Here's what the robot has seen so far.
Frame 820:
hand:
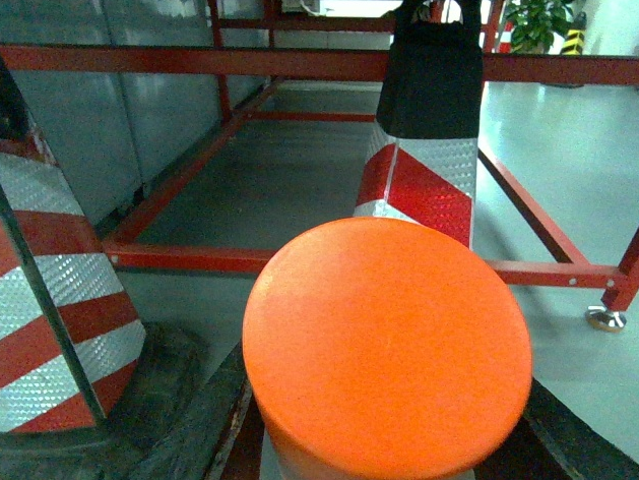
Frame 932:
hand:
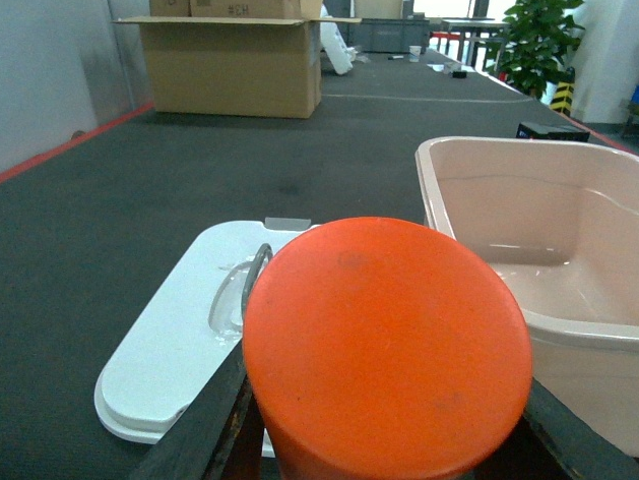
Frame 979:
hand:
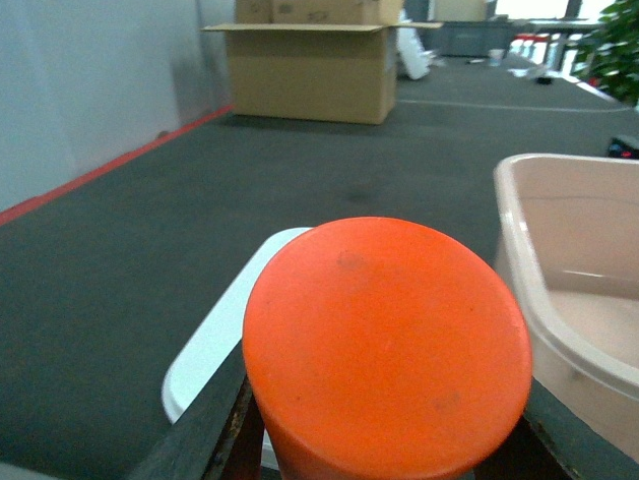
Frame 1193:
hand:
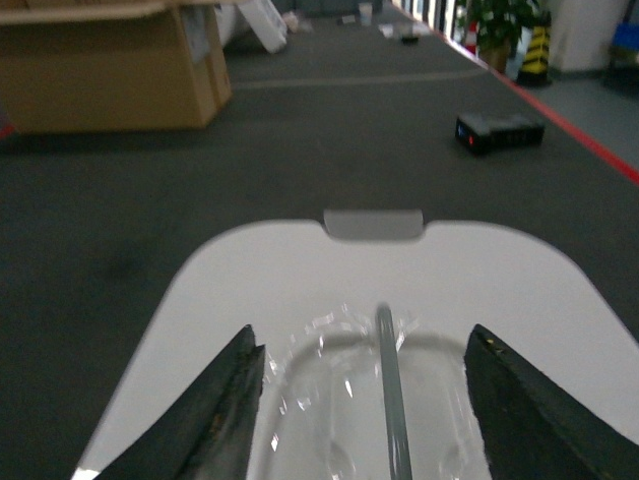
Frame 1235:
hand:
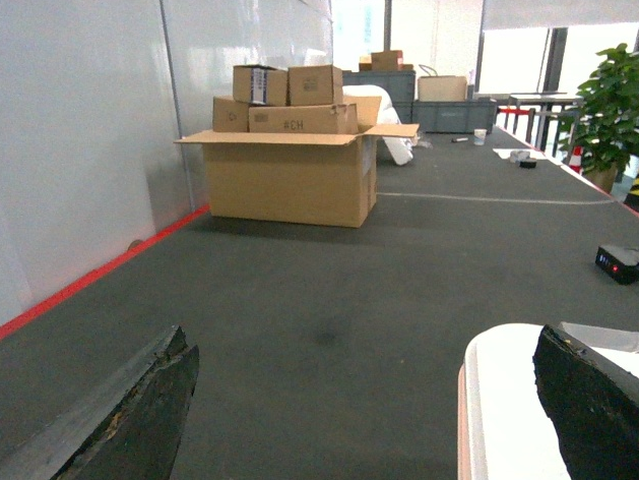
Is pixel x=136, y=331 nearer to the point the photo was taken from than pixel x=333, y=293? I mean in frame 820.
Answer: No
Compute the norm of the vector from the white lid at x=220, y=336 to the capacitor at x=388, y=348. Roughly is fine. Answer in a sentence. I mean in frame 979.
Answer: The distance is about 369 mm.
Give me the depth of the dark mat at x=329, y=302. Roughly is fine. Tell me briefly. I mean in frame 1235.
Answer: About 762 mm.
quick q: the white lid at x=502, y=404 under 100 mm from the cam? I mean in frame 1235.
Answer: No
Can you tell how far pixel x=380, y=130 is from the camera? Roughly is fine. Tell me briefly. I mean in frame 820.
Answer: About 492 mm.
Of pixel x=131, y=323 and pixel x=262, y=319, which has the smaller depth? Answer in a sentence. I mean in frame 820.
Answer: Pixel x=262, y=319 is nearer the lens.
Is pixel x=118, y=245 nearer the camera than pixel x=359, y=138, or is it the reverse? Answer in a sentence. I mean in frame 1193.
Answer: It looks like pixel x=118, y=245 is nearer.
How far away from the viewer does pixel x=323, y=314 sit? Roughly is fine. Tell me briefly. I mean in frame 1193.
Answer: About 216 mm from the camera.
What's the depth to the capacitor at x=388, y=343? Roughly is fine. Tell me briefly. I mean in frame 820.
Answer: 60 mm, roughly.
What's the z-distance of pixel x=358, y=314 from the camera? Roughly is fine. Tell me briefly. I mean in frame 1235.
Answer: Depth: 720 mm.
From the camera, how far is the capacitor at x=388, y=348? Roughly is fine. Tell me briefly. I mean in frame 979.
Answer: Looks like 61 mm.
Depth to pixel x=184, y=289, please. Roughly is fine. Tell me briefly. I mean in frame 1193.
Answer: Roughly 216 mm from the viewpoint.
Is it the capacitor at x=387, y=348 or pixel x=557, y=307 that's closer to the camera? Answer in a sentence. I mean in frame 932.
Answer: That would be the capacitor at x=387, y=348.
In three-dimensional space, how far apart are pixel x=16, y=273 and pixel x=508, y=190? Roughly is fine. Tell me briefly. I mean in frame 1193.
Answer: Somewhere around 703 mm.
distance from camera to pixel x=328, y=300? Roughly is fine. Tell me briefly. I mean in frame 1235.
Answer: Roughly 771 mm from the viewpoint.
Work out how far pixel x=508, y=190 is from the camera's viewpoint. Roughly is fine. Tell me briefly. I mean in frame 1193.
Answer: 633 mm or so.
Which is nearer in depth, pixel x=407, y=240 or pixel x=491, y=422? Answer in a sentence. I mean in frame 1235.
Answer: It's pixel x=491, y=422.
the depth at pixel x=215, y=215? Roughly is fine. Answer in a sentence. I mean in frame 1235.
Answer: The depth is 1242 mm.
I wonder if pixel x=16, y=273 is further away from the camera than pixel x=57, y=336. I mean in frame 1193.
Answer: Yes
